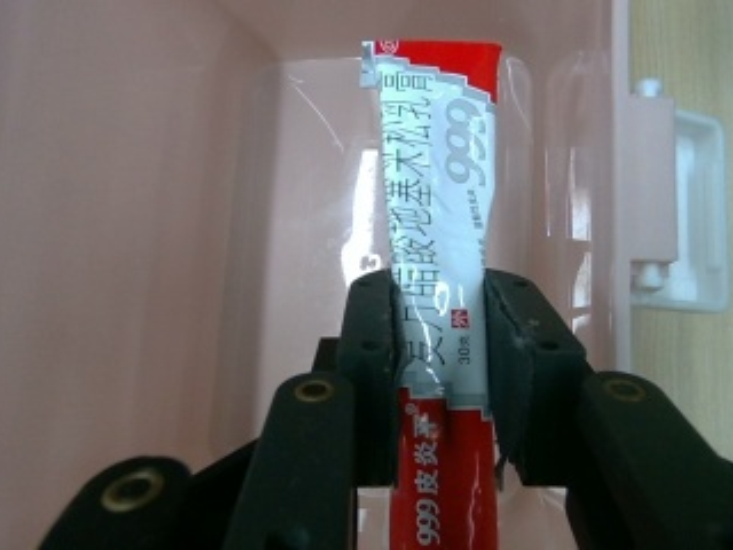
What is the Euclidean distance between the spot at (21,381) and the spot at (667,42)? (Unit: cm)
Approximately 28.1 centimetres
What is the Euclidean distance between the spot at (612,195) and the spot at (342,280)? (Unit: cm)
Approximately 15.5 centimetres
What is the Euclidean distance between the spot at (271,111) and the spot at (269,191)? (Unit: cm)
Approximately 4.2 centimetres
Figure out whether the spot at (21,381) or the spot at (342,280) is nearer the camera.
The spot at (21,381)
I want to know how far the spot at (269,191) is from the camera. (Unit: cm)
Approximately 24.9 centimetres
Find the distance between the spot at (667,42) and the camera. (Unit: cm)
Approximately 21.7 centimetres
